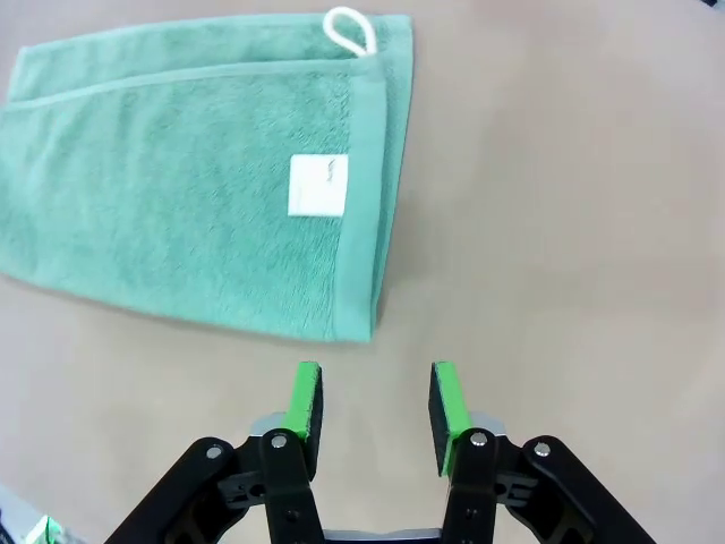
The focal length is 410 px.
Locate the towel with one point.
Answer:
(194,193)

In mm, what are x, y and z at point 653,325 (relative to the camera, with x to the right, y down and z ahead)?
(182, 28, 213)

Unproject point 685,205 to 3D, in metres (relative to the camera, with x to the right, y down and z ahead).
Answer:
(0.201, -0.047, 0.198)

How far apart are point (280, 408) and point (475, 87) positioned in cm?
22.4

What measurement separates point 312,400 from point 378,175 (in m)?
0.131

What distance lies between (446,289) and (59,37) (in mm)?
359

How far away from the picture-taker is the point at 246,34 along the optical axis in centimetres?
21.1

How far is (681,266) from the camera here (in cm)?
20.5

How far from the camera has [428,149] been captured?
213 millimetres

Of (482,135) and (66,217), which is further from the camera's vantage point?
(66,217)

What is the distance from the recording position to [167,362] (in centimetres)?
25.3

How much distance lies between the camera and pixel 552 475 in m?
0.086

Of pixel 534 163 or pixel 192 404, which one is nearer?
pixel 534 163

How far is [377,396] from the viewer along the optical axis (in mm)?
239

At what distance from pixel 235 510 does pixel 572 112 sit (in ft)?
0.798

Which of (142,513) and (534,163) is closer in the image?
(142,513)

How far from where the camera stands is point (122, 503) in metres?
0.289

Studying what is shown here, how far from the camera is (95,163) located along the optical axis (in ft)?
0.774
